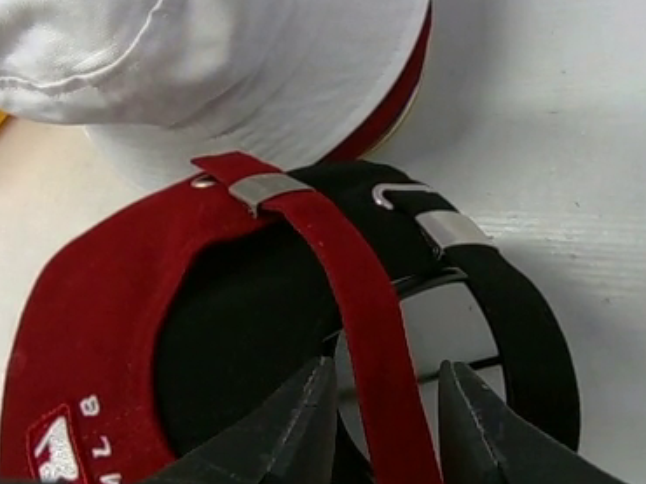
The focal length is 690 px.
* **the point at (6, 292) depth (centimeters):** 56.6
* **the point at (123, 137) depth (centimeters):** 33.6
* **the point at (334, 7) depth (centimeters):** 29.6
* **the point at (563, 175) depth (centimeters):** 37.5
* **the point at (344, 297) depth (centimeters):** 16.5
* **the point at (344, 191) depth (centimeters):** 21.0
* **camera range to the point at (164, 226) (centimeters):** 20.2
